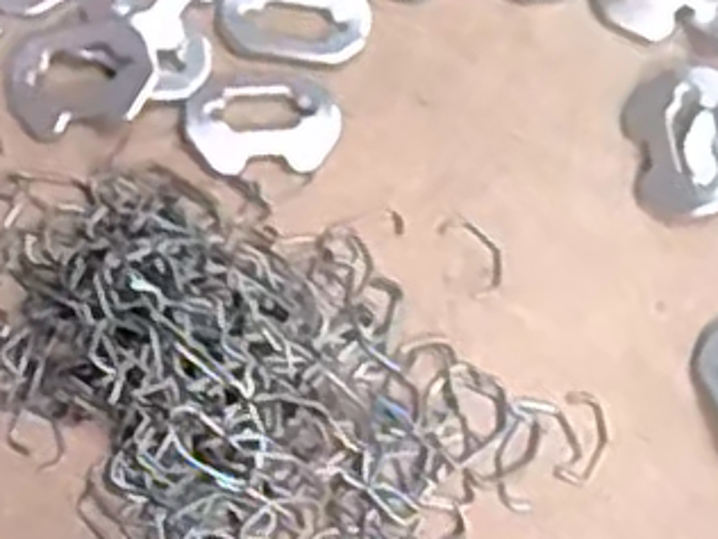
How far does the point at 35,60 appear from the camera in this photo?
51.9cm

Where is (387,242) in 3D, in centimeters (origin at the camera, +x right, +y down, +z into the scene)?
(1.0, -1.0, 51.1)

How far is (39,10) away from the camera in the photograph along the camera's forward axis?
0.533 meters

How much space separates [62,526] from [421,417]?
13.8cm

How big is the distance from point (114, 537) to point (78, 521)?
0.015m

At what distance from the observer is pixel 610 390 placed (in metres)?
0.498

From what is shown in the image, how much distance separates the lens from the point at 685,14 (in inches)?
21.93

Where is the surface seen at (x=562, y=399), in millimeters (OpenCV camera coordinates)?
(75, 49, 494)

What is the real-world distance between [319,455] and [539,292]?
0.356 feet

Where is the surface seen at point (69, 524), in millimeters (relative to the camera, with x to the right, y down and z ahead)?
(-105, 92, 460)

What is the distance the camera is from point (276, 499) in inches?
18.24

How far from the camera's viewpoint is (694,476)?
1.602 feet

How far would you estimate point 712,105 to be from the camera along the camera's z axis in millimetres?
532

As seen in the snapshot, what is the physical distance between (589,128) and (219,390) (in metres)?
0.188

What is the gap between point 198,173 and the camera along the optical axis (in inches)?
20.21

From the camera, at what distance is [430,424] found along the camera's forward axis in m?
0.485

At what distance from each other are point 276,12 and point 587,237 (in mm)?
155

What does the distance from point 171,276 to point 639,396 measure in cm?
18.1
